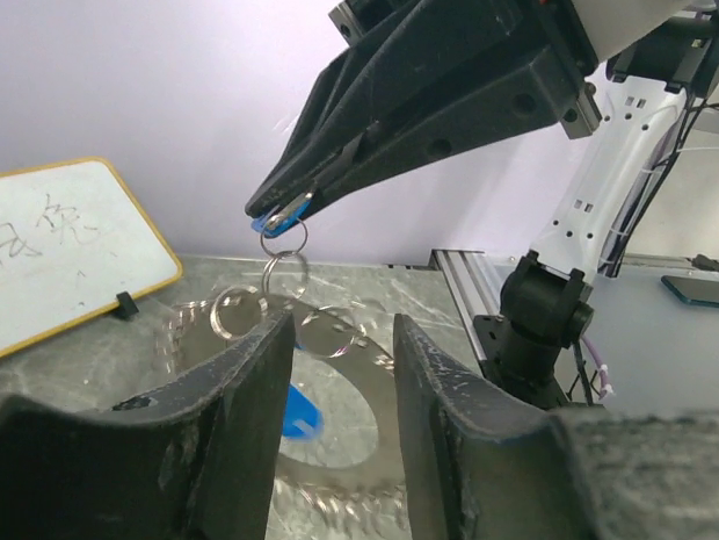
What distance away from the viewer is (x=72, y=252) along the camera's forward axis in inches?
21.26

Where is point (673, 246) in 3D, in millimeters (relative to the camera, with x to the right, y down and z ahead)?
(615, -45, 879)

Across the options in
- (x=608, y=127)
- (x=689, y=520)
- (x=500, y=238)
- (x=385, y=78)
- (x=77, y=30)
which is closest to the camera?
(x=689, y=520)

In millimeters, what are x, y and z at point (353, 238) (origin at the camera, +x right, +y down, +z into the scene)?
(-10, -52, 762)

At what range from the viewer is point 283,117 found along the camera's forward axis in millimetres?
656

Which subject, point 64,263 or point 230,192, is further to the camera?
point 230,192

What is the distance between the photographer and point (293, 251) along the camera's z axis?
0.760 m

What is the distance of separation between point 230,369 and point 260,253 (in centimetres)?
68.7

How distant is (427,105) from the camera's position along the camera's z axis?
0.150 m

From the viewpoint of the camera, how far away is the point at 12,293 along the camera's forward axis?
1.586ft

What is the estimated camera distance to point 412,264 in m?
0.795

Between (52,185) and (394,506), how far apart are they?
55.0 centimetres

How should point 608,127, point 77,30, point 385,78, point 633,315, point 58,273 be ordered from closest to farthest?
1. point 385,78
2. point 608,127
3. point 58,273
4. point 77,30
5. point 633,315

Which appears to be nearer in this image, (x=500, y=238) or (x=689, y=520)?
(x=689, y=520)

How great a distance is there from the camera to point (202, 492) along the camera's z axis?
66mm

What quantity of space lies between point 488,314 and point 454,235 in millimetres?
180

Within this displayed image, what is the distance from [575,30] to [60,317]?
0.551 metres

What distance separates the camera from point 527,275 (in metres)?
0.460

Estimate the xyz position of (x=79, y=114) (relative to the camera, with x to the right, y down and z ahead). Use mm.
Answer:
(-397, -220, 638)

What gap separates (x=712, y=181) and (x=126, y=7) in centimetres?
98.8

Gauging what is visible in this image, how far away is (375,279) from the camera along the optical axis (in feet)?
2.276

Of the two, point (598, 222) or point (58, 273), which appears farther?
point (58, 273)

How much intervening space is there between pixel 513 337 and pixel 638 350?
0.230 m
